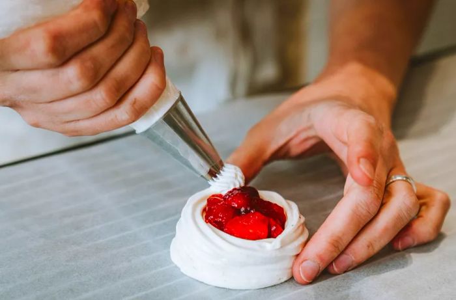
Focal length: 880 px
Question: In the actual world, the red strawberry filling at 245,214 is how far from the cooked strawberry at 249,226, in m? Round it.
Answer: 0.01 m.

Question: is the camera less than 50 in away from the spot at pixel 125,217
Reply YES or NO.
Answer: YES.

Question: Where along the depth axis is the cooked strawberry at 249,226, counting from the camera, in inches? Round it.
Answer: 22 in.

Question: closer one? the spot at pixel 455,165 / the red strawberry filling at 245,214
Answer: The red strawberry filling at 245,214.

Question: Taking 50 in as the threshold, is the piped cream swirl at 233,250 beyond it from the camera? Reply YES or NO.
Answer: NO.

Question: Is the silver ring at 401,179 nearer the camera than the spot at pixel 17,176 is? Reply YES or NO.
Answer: YES.

